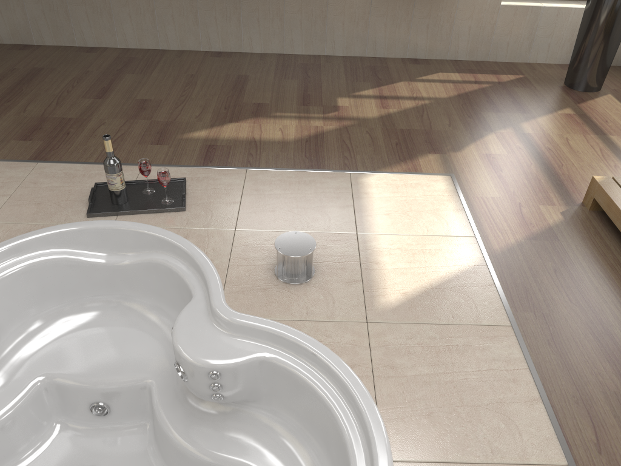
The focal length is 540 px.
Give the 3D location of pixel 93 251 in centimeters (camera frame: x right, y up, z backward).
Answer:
(-90, -8, -222)

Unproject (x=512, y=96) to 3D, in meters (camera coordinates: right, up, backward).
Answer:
(1.30, 0.88, -3.47)

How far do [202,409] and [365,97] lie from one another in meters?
2.17

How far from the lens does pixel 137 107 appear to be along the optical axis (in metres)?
3.13

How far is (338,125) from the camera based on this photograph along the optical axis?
302 cm

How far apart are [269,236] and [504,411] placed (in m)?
1.08

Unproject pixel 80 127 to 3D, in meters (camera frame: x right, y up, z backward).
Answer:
(-1.23, 0.57, -2.89)

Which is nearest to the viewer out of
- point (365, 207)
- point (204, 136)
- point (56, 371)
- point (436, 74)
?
point (56, 371)

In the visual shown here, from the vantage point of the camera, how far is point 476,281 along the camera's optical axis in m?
2.00

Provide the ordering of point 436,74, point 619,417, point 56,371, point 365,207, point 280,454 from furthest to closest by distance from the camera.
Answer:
point 436,74 > point 365,207 > point 56,371 > point 280,454 > point 619,417

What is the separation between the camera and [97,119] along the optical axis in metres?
2.98

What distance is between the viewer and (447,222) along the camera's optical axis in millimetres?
2295

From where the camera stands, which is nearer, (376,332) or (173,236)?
(376,332)

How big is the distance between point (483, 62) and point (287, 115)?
1760 mm

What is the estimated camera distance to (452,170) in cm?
266

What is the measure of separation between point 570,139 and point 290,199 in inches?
66.4

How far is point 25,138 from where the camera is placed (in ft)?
9.10

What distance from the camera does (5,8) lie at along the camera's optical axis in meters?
3.78

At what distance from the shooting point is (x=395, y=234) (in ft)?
7.28

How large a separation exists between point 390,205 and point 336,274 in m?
0.54

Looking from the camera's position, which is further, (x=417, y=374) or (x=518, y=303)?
(x=518, y=303)

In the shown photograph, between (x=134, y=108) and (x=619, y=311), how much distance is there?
2.62 m

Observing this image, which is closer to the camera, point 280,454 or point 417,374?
point 417,374
